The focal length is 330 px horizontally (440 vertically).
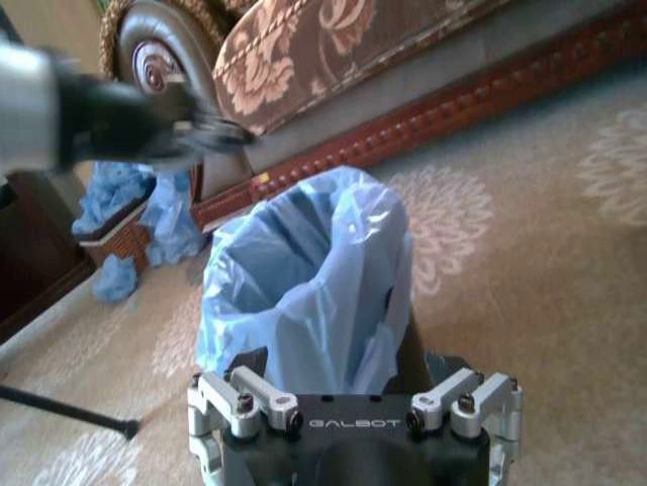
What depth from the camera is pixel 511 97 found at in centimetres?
75.4

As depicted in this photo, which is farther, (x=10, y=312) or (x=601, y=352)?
(x=10, y=312)

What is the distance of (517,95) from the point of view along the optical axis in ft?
2.459

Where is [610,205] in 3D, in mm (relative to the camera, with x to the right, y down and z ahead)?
(480, -56, 552)

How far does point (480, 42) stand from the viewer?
73.2cm

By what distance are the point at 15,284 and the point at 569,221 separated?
7.783ft

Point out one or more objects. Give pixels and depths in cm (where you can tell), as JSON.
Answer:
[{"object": "light-blue garbage bag", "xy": [303, 273]}, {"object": "small black trash bin", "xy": [401, 317], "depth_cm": 31.7}]

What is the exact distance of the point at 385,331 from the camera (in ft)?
0.974

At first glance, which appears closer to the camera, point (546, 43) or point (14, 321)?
point (546, 43)

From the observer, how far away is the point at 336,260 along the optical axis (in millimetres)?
277

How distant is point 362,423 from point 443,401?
0.035 metres

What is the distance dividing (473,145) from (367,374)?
0.766 metres

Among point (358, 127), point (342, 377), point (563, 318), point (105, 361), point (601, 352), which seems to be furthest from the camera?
point (105, 361)

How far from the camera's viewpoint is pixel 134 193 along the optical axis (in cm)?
145.3

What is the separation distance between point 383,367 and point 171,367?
71.2cm

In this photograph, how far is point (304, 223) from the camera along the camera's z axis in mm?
459

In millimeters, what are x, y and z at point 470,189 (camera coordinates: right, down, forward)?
(335, -103, 763)

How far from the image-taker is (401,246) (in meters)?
0.320
